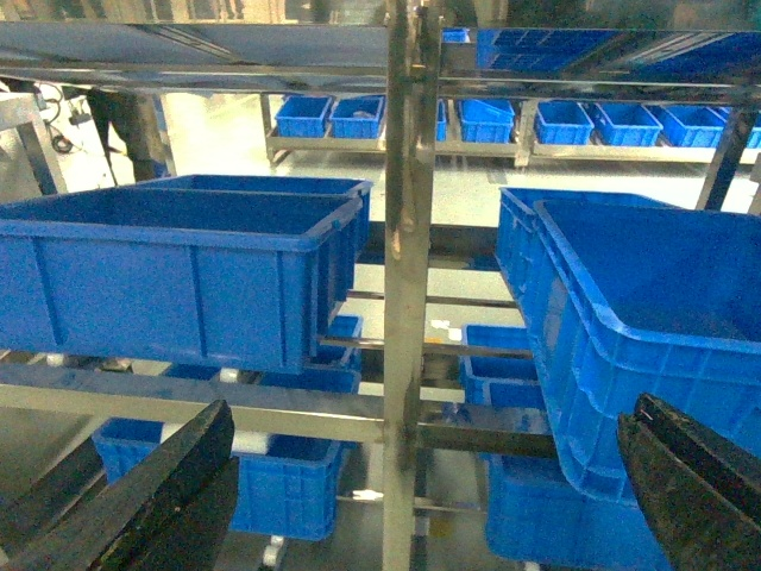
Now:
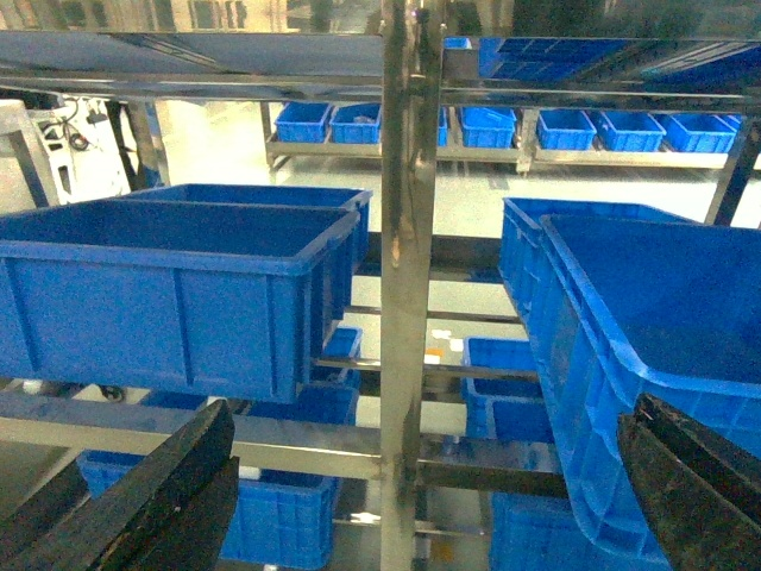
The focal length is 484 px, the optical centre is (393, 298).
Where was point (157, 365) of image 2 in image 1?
[173, 339]
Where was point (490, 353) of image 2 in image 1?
[487, 338]
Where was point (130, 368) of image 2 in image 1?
[147, 342]
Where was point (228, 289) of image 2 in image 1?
[241, 265]
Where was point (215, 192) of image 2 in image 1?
[221, 182]
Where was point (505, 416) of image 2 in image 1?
[501, 397]
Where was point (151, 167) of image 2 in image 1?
[158, 160]
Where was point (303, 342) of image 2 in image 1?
[311, 316]
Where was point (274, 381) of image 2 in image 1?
[283, 352]
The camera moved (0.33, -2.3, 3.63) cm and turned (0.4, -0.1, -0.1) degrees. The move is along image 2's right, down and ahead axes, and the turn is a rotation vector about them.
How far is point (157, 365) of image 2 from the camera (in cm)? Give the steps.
Same point in image 1: (173, 339)
Lens distortion: small
With the camera's turn undone = (173, 339) rotated by (-0.4, 0.1, 0.1) degrees = (174, 342)
Parallax in y = 342 - 365 = -23 px
Pixels from centre = 342 - 298 = 44 px
Depth = (focal length * move down - pixels from centre * move ahead) / parallax = (484 * (-2.3) - 44 * 3.63) / (-23) = (-1113.2 - 159.72) / (-23) = -1272.92 / (-23) = 55.3 cm
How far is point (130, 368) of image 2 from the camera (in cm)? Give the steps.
Same point in image 1: (147, 342)
Lens distortion: small
With the camera's turn undone = (147, 342) rotated by (-0.4, 0.1, 0.1) degrees = (148, 345)
Parallax in y = 345 - 368 = -23 px
Pixels from centre = 345 - 298 = 47 px
Depth = (focal length * move down - pixels from centre * move ahead) / parallax = (484 * (-2.3) - 47 * 3.63) / (-23) = (-1113.2 - 170.61) / (-23) = -1283.81 / (-23) = 55.8 cm
